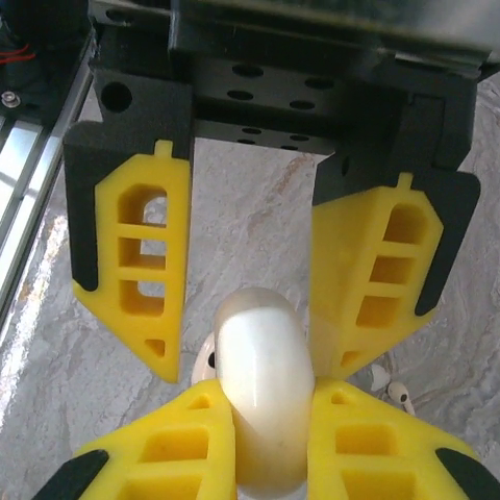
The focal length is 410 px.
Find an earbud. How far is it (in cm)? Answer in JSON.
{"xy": [397, 391], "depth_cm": 32.7}
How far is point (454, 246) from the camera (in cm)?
10.2
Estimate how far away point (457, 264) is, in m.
0.404
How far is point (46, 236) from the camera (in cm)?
31.5
